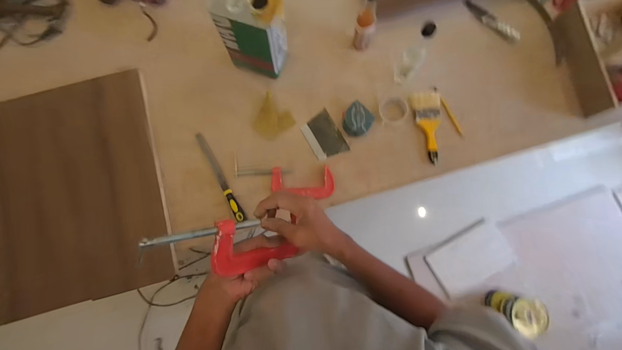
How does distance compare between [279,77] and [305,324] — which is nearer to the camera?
[305,324]

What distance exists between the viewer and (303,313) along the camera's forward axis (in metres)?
0.342

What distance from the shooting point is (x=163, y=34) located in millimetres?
806

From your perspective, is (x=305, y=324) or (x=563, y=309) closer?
(x=305, y=324)

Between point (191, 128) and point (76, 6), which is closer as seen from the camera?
point (191, 128)

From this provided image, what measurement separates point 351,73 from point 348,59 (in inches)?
2.12

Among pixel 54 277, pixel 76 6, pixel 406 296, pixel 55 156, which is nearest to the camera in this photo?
pixel 406 296

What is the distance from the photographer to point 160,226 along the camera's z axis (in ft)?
2.350

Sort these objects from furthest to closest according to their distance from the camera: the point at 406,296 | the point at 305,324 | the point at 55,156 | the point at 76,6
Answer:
1. the point at 76,6
2. the point at 55,156
3. the point at 406,296
4. the point at 305,324

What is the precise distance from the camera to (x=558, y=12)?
2.619ft

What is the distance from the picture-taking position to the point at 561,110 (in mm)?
791

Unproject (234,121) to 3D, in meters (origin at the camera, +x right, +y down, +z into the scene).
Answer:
(-0.226, -0.157, 0.772)

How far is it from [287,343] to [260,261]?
0.530 feet

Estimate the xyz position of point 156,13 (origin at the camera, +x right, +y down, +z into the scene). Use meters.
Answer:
(-0.498, -0.519, 0.841)

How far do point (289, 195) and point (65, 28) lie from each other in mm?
1049

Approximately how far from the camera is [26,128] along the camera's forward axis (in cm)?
77.5

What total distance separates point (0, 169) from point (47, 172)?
13.5cm

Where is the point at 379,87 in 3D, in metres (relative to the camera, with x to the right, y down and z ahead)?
(0.206, -0.265, 0.789)

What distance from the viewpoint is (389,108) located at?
30.47 inches

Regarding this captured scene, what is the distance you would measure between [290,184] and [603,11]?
108.4cm

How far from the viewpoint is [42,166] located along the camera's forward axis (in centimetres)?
75.5

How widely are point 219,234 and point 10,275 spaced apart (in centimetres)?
74.9

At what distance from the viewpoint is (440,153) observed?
74.3 cm
